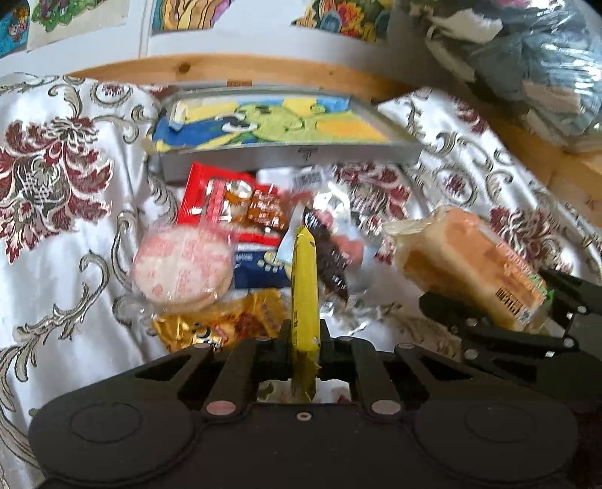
Q1. In the actual world, pixel (219, 321) is how far from pixel (151, 71)? Use mm.
A1. Approximately 465 millimeters.

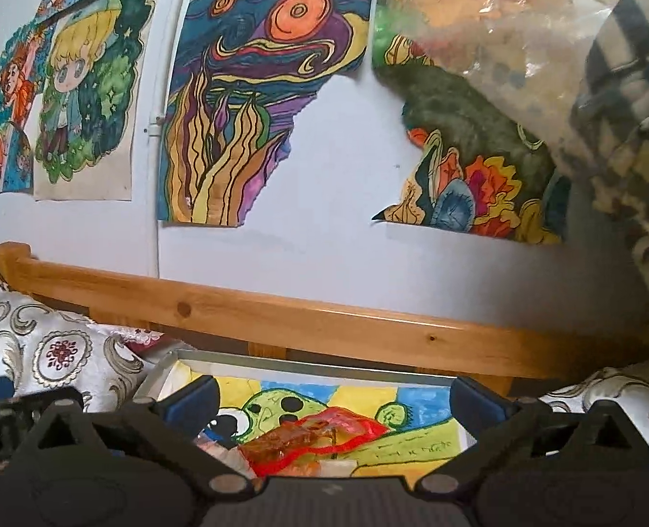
Q2. In the actual world, pixel (97, 158) is how far from pixel (147, 169)? Use mm.
A2. Approximately 108 millimeters.

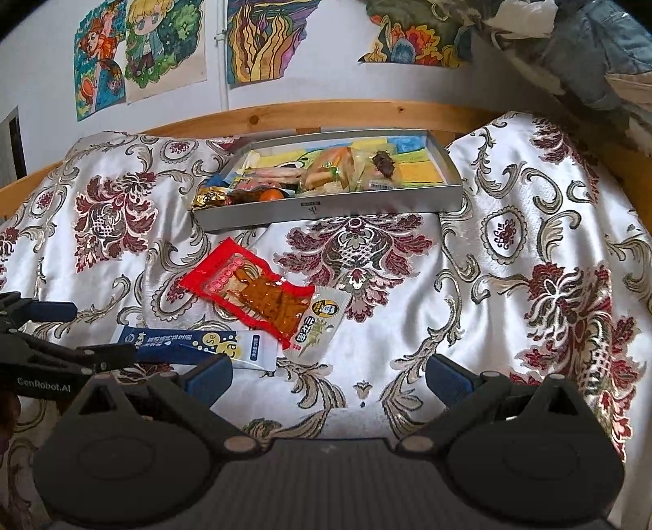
Q3. In the actual world, pixel (455, 259) is how far from pixel (362, 300)? Use mm.
A3. Approximately 104 millimeters.

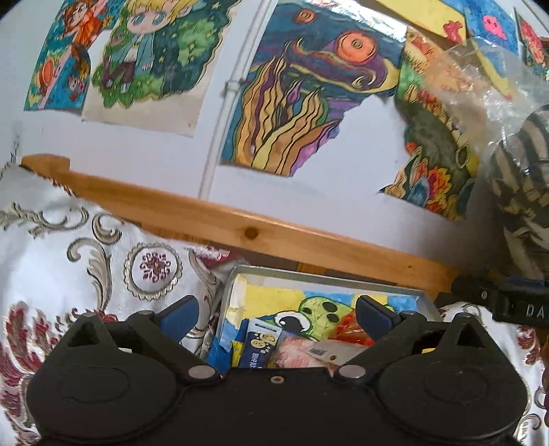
Q4. In the actual world, pixel (419, 109) is how far from pixel (274, 69)? Use mm.
A4. Approximately 280 millimeters.

